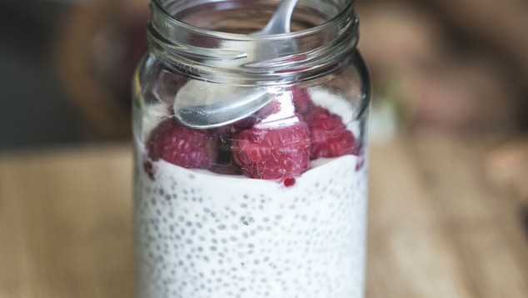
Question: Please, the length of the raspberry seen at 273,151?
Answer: 0.8 in

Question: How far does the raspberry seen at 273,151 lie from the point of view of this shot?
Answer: 13.0 in

